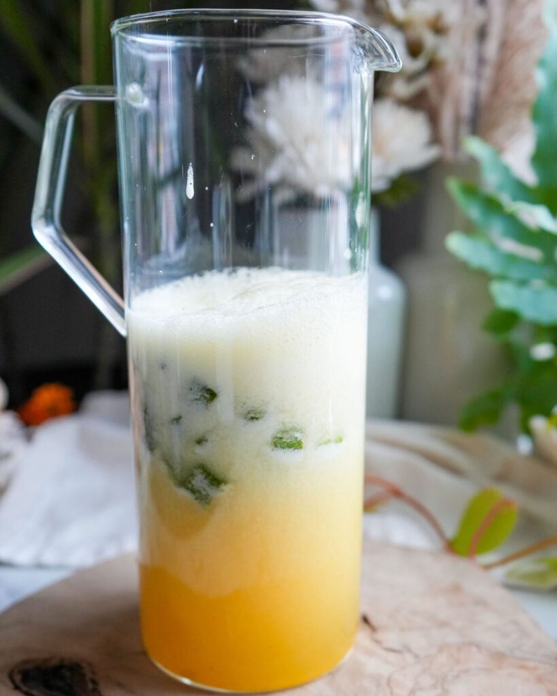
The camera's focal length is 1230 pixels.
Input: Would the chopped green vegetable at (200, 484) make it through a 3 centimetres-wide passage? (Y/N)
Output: Y
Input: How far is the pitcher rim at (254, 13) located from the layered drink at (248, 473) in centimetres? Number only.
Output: 15.7
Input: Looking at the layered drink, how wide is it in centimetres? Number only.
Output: 8.0
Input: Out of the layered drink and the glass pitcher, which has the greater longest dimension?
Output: glass pitcher
